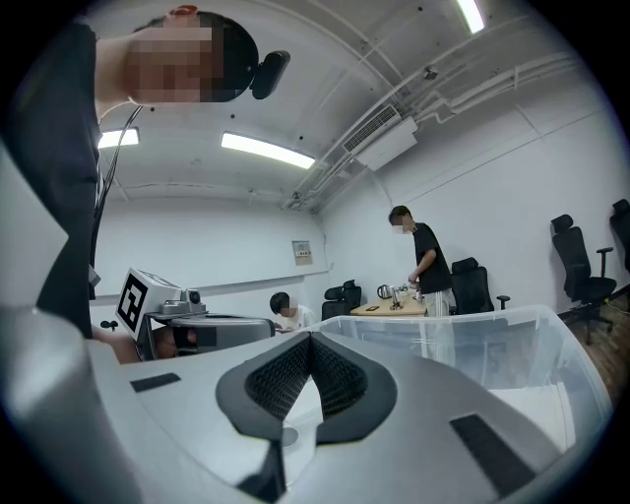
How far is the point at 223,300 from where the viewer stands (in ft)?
6.968

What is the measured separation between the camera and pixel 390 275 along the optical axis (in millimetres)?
2272

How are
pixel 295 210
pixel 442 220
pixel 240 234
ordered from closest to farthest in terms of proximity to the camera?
pixel 442 220 < pixel 240 234 < pixel 295 210

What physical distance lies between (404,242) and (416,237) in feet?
3.196

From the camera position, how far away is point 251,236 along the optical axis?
8.379 ft

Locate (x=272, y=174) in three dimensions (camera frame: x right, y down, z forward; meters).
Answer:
(-0.730, -1.461, 2.419)

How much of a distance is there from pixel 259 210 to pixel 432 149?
10.213ft

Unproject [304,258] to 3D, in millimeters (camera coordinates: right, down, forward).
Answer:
(-175, 46, 3103)

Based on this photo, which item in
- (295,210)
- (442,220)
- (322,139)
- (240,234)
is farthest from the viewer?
(295,210)

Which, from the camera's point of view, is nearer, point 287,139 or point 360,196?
point 287,139

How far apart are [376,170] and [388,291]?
83.09 inches

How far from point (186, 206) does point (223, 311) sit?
1852 mm

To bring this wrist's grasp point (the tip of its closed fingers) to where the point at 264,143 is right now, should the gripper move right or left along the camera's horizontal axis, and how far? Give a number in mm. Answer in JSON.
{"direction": "left", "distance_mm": 525}

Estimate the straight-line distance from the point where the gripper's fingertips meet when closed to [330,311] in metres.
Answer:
1.934

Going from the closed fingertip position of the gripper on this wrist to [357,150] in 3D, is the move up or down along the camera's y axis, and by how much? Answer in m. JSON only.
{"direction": "up", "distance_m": 1.531}

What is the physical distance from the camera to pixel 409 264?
79.53 inches

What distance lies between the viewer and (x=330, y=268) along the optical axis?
11.060 feet

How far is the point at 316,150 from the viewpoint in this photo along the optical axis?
217.5 centimetres

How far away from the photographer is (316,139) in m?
1.969

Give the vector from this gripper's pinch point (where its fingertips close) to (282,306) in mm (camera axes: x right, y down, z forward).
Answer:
(-270, 399, 1175)

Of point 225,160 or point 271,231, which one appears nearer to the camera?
point 225,160

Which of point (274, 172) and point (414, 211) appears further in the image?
point (274, 172)

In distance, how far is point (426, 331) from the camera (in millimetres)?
277

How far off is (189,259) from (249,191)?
1.453 metres

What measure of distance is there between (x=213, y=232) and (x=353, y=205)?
8.554 ft

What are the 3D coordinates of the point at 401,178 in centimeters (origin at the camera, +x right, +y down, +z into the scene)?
(141.7, -125.0, 203.1)

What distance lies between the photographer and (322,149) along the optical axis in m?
2.171
